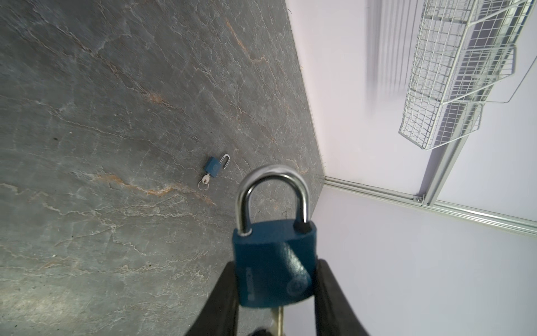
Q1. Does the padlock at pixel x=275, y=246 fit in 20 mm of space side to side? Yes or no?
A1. No.

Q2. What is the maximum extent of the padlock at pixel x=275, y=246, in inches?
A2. 2.3

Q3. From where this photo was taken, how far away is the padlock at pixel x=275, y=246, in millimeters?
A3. 78

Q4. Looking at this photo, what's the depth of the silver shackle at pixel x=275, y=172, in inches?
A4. 3.0

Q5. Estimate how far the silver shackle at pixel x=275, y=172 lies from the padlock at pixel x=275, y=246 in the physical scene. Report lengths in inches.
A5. 1.1

